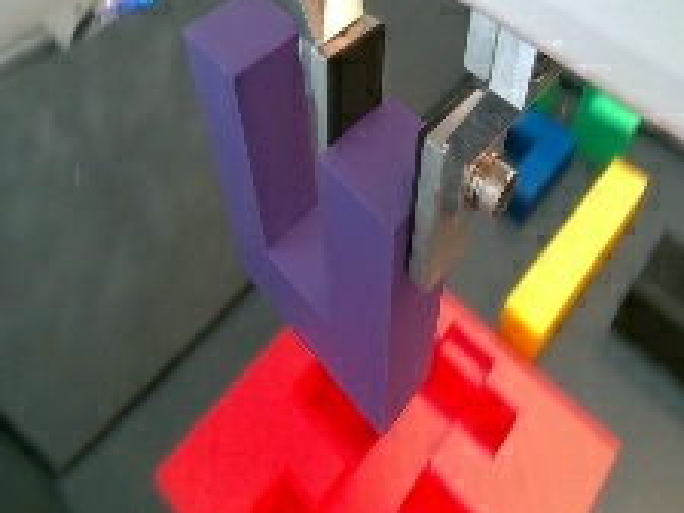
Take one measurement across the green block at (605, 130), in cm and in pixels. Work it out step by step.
True span ≈ 5.9 cm
Edge pixels: (578, 117), (629, 143)
Span in pixels = √((629 - 578)² + (143 - 117)²) = 57 px
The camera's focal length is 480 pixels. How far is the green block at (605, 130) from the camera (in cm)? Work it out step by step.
Depth = focal length · true span / span in pixels = 480 · 5.9 / 57 = 49.7 cm
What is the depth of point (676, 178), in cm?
53.3
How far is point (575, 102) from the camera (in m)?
0.60
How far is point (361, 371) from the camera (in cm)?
19.1
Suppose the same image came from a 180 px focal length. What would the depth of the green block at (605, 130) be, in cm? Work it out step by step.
Depth = focal length · true span / span in pixels = 180 · 5.9 / 57 = 18.6 cm
